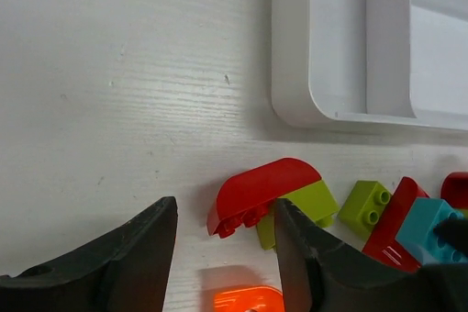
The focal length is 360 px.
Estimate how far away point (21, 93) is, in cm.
17.1
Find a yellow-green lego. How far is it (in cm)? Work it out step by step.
Pixel: (367, 200)
Edges: (350, 229), (378, 183)
Span in pixels = sqrt((378 - 350)^2 + (229 - 183)^2) = 54 px
Physical span ≈ 3.6 cm
Distance from the camera = focal length * physical span / span in pixels = 360 * 3.6 / 54 = 24.0 cm
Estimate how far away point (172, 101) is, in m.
0.20
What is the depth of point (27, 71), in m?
0.17
